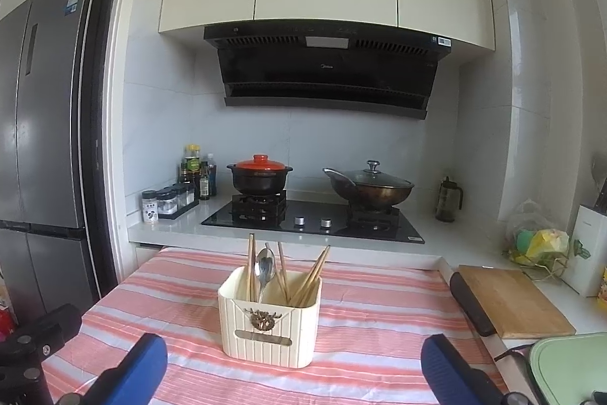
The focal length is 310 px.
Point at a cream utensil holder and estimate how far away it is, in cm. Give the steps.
Position in the image: (277, 334)
Opposite edges: (219, 310), (317, 325)
Size in the image = sqrt((317 - 219)**2 + (325 - 310)**2) = 99 px
True size ~ 16.0 cm
Depth = focal length * true size / size in the image = 310 * 16.0 / 99 = 50.1 cm
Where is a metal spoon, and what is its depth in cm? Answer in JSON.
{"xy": [266, 259], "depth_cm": 56.7}
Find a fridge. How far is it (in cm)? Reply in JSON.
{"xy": [33, 171], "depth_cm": 88.8}
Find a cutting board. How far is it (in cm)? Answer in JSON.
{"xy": [517, 309], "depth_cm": 52.7}
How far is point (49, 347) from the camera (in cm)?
10.7
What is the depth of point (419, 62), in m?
0.993
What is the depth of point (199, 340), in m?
0.549
